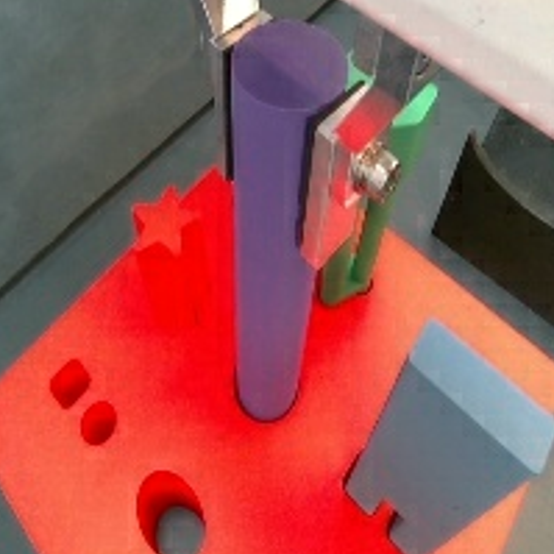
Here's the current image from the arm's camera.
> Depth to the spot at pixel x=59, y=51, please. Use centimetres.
32.4
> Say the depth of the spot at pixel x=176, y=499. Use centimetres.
23.7
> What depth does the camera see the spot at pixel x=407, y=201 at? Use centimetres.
36.6
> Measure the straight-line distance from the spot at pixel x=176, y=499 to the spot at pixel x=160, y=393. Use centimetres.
4.8
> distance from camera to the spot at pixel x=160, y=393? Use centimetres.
22.7
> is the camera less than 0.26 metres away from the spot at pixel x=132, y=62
No
